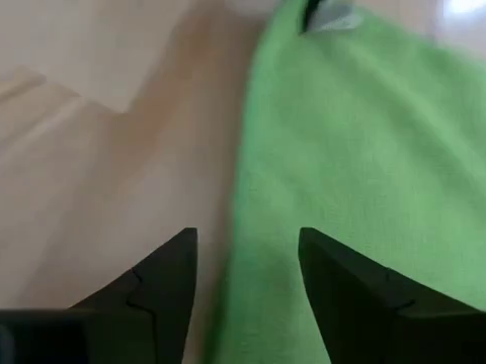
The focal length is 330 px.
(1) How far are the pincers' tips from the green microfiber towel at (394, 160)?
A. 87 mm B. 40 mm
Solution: A. 87 mm
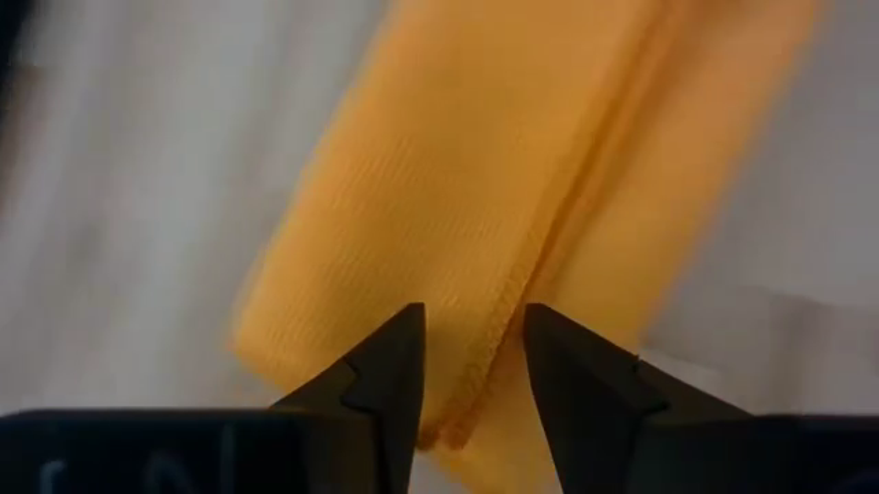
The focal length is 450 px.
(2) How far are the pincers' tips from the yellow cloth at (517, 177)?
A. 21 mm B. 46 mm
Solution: B. 46 mm
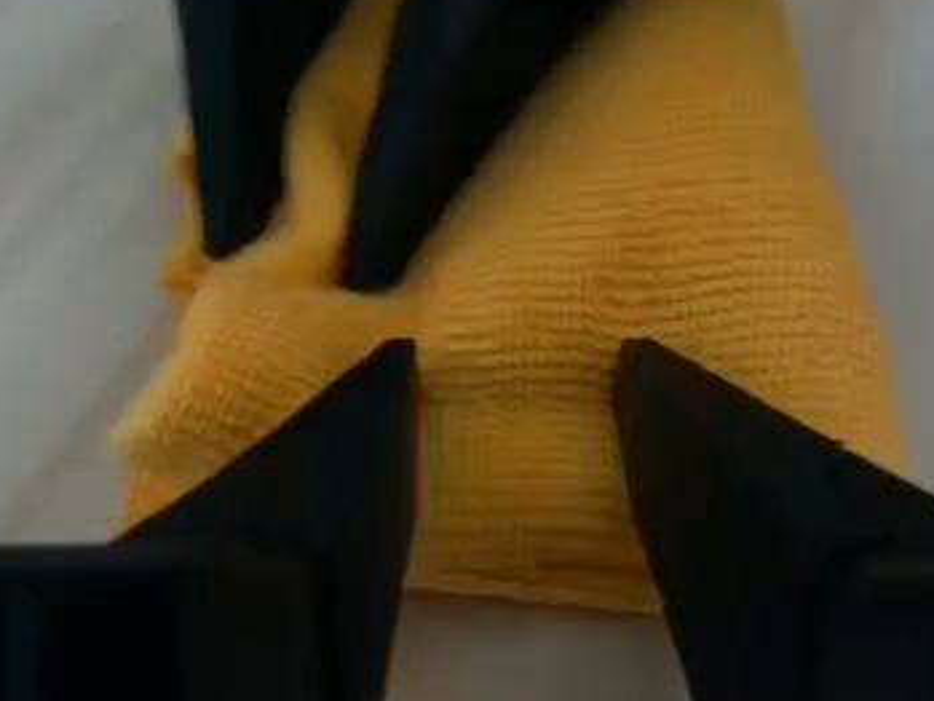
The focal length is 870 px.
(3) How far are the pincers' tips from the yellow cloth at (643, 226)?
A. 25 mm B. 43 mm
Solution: A. 25 mm
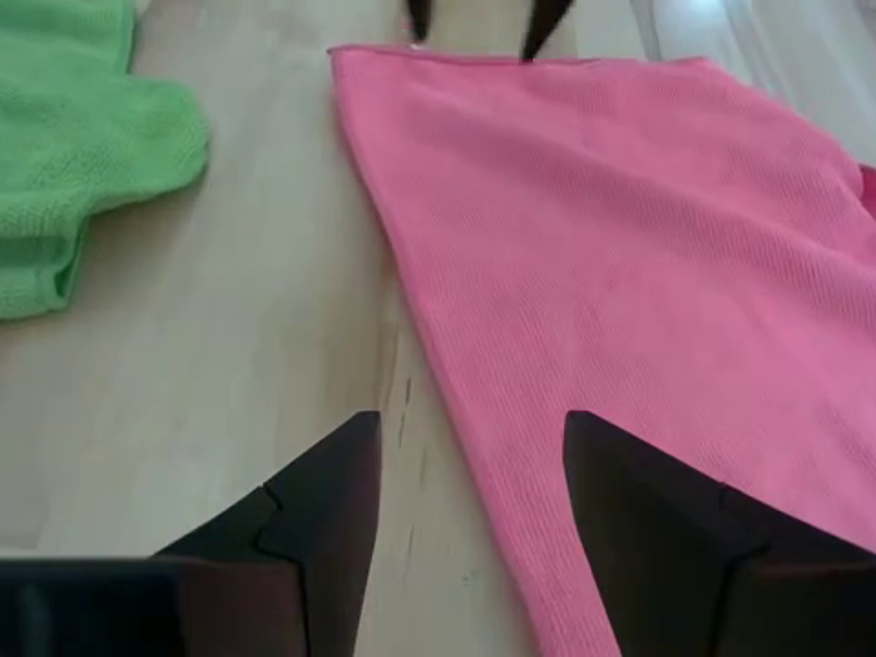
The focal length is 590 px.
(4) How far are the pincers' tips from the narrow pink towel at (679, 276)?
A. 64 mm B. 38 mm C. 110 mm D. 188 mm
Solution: D. 188 mm
